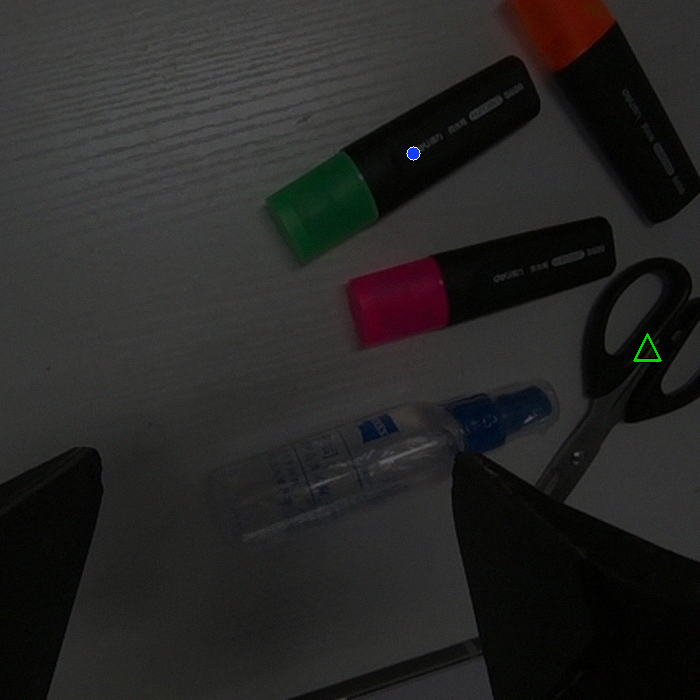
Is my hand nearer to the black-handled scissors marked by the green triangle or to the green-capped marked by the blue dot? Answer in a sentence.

It's the green-capped that's closer.

